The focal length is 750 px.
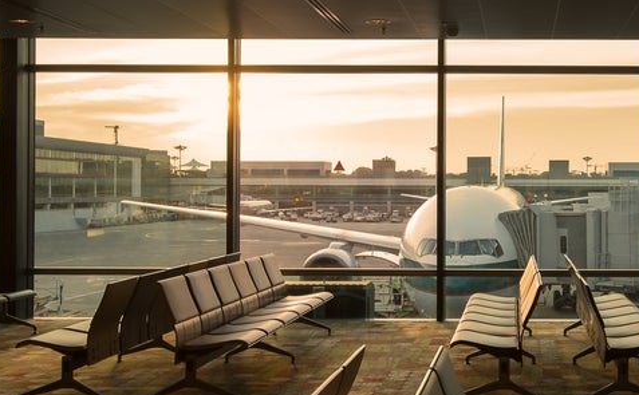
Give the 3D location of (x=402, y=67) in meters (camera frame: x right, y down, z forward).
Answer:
(0.90, -1.39, 8.09)

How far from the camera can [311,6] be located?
6200 mm

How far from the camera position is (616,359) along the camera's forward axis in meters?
4.80

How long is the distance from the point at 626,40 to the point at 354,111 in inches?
118

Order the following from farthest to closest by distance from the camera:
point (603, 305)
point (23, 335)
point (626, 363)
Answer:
point (23, 335) → point (603, 305) → point (626, 363)

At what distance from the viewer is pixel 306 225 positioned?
851 cm

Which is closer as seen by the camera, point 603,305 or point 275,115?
point 603,305

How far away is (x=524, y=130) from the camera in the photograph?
8.01 metres

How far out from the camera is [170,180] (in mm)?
8634

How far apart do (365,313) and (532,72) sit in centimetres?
320

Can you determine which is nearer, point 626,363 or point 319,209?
point 626,363

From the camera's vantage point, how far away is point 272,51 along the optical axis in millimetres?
8371

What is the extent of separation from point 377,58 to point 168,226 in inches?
118

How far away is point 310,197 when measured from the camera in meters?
8.48

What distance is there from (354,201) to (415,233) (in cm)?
78

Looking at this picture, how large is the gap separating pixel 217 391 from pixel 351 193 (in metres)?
3.81

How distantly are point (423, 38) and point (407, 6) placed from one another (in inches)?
53.6

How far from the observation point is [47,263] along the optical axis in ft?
28.7

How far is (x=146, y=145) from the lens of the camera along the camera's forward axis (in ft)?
28.7

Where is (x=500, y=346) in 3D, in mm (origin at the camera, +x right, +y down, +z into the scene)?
(1189, 978, 4831)

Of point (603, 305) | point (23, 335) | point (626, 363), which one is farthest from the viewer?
point (23, 335)

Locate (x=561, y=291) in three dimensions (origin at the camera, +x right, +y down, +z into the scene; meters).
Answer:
(2.60, 1.00, 7.84)

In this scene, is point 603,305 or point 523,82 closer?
point 603,305
